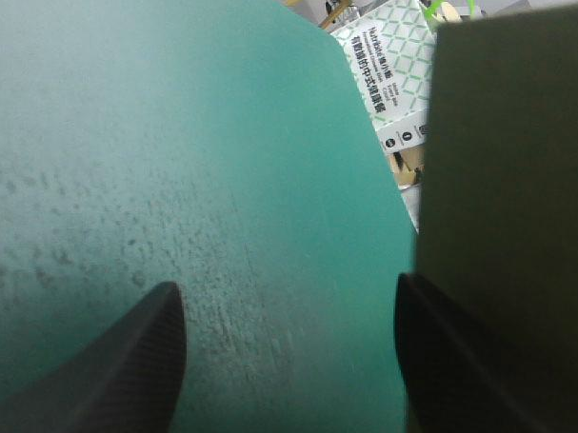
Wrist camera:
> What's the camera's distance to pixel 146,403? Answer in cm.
9.3 cm.
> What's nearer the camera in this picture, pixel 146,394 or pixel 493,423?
Pixel 493,423.
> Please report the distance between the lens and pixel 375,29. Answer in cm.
55.3 cm.
